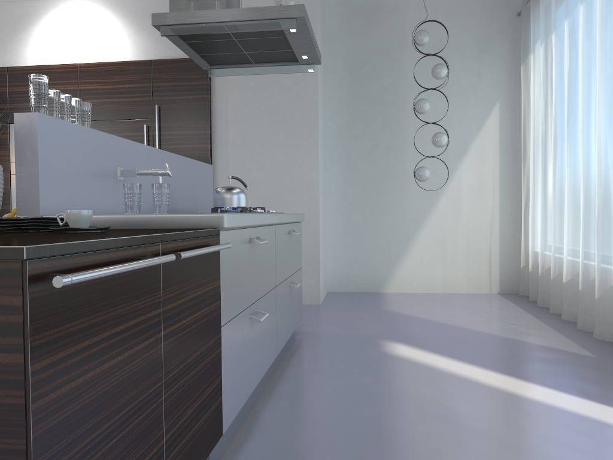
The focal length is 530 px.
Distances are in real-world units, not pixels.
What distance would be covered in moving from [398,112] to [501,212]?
5.28 ft

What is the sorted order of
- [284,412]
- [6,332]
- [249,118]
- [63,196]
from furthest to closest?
[249,118], [284,412], [63,196], [6,332]

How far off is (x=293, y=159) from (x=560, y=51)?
2.57m

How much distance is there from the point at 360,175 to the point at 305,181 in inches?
40.1

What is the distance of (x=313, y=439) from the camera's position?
2129mm

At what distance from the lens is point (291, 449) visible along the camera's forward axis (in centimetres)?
204

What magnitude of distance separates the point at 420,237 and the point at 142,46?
3.63 m

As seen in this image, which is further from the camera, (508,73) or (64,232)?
(508,73)

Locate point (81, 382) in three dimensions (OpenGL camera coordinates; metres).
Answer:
(-0.43, -0.29, -1.02)

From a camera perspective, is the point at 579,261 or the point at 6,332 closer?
the point at 6,332

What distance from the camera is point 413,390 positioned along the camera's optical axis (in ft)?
8.90

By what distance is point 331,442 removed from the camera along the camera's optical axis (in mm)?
2100

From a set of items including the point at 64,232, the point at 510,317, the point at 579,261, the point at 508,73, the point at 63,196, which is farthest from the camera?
the point at 508,73

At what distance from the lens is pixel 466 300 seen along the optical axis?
5.49 metres

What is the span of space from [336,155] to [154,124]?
203 centimetres

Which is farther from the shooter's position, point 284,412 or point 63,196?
point 284,412

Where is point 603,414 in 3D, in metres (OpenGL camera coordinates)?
(1.32, -0.82, -2.36)

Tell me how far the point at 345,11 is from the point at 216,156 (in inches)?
90.7

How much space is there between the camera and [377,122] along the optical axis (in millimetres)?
6054

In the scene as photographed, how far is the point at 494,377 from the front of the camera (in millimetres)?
2905

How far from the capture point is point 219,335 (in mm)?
1921

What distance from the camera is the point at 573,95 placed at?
4.23 m

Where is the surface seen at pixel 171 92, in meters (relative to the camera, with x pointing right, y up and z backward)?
(-1.37, 1.40, -5.40)
